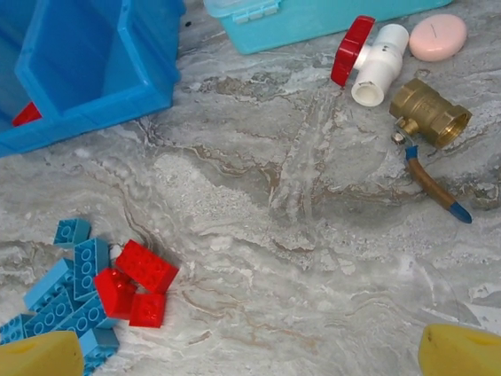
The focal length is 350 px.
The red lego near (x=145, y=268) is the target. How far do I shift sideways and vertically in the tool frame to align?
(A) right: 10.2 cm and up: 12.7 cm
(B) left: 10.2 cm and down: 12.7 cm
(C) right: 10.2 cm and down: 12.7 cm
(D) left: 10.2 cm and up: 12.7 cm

B

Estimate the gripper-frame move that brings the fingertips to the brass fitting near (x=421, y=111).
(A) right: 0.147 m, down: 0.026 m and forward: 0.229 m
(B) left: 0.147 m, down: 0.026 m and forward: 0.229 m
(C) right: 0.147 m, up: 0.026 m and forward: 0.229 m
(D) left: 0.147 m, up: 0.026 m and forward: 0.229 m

C

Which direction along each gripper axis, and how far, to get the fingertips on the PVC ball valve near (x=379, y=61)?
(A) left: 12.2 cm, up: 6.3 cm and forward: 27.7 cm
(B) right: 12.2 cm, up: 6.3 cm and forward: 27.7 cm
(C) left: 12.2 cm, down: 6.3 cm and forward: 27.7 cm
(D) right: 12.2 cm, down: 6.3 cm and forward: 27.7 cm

B

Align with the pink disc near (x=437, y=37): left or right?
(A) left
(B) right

B

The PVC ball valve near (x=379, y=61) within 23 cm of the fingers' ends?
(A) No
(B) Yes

A

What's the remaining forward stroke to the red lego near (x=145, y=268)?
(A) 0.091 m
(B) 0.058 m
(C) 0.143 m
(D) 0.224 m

D

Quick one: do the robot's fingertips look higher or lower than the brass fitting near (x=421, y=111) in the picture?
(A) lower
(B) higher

A

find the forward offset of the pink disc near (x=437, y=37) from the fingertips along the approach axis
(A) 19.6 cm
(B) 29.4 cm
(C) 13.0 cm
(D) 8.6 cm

B

